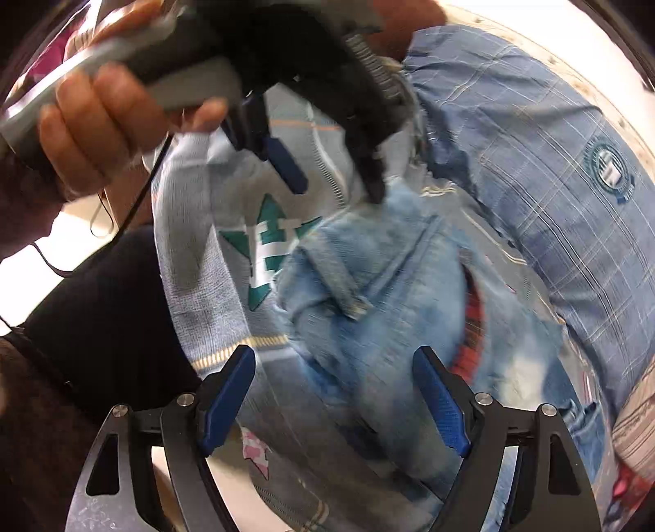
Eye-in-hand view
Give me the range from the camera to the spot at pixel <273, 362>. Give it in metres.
0.163 m.

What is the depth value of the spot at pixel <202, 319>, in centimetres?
16.2 cm.

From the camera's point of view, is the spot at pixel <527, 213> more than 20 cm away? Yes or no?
Yes.

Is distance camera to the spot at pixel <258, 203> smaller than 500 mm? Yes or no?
Yes.

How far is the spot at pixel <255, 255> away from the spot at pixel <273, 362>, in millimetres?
87 mm.

